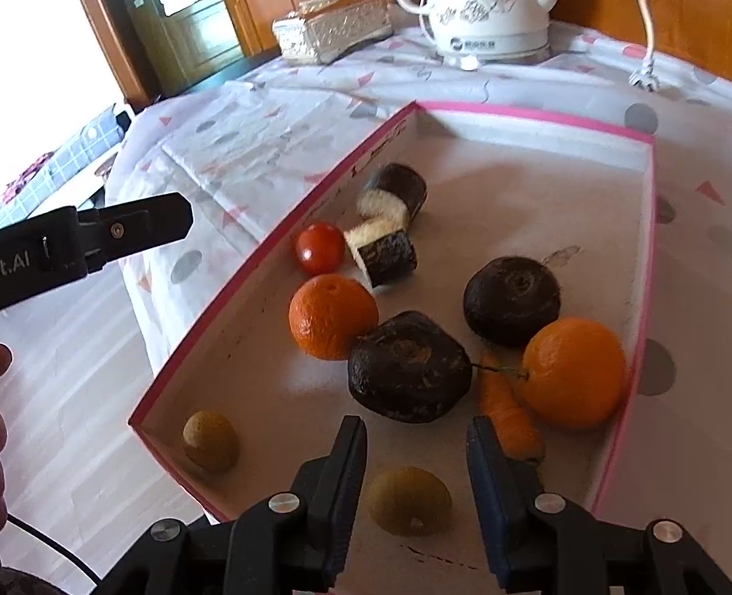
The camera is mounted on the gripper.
Prompt: Tell me the distance from the viewpoint to the spot at [563, 222]. Answer in millimeters.
Response: 204

Prompt: What distance is the spot at [229, 465] from the camera at? Answer in millimeters.
Response: 157

Prompt: The spot at [454, 9] — depth? Answer in millimeters.
Response: 360

Prompt: Guess how far the spot at [200, 223] is from the lens. Answer in millimeters.
Response: 309

Prompt: Work out how far the spot at [454, 9] is from the spot at [511, 112]. Answer in millimeters.
Response: 221

Prompt: What's the range from the camera to the spot at [567, 79]? Answer in millimeters.
Response: 295

Prompt: Distance of the spot at [511, 112] from the lens? Answer in millimeters.
Response: 254

